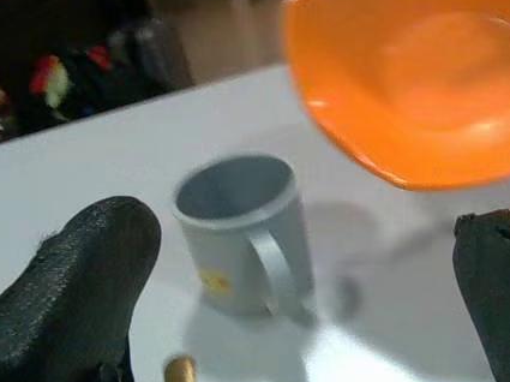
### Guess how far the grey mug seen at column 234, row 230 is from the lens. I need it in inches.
I'd estimate 10.6 in.

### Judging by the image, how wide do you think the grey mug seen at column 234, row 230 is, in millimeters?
Just about 71 mm.

